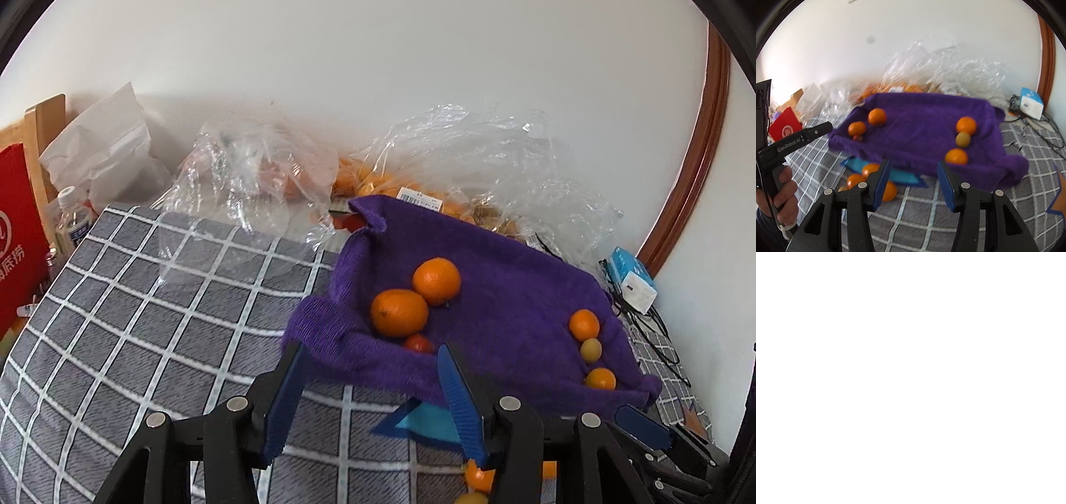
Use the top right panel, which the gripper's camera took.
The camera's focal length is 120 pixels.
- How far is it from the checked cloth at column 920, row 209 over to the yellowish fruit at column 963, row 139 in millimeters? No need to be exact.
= 128
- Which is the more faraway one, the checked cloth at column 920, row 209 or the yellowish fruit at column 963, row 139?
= yellowish fruit
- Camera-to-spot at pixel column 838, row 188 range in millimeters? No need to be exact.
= 164
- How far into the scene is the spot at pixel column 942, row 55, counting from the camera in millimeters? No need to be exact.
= 334
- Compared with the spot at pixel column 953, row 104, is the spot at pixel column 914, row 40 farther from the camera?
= Yes
